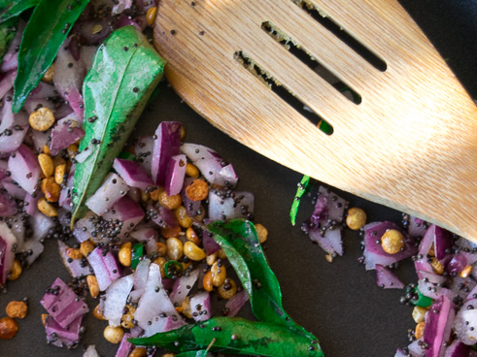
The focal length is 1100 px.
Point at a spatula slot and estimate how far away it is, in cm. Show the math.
Location: (282, 92)
Edges: (234, 52), (331, 132)
Span in pixels = sqrt((331 - 234)^2 + (132 - 52)^2) = 126 px
Actual span: about 3.0 cm
Depth = focal length * actual span / span in pixels = 1100 * 3.0 / 126 = 26.2 cm
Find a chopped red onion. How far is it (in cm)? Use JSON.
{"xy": [437, 331], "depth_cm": 25.9}
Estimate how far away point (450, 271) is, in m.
0.263
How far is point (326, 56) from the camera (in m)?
0.260
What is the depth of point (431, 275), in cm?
26.3
